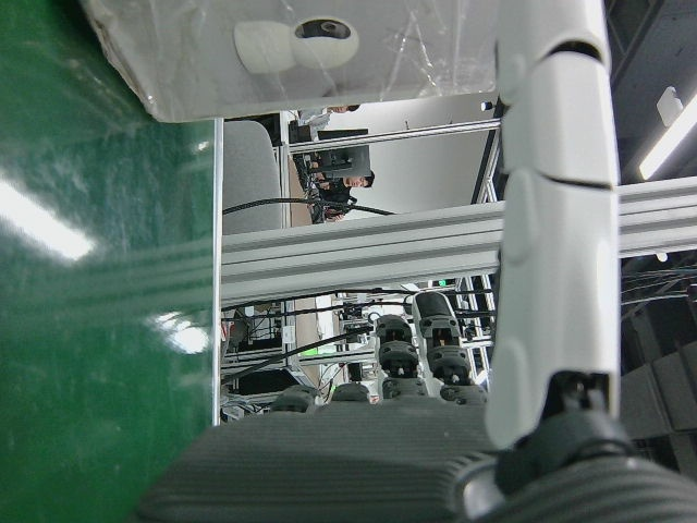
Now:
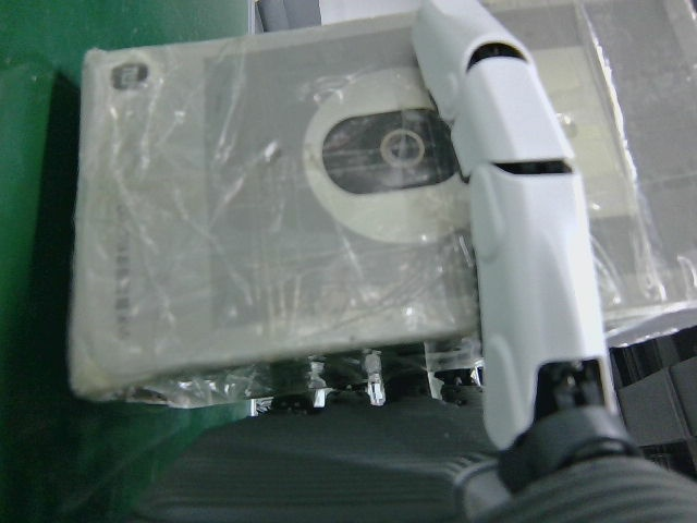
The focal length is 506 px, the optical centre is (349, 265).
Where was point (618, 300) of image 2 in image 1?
hidden
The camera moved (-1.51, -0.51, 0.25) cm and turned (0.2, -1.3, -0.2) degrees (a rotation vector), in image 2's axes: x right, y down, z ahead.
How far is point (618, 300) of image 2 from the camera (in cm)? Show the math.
In image 1: hidden, so can't triangulate
Depth by eye ≈ 9.0 cm
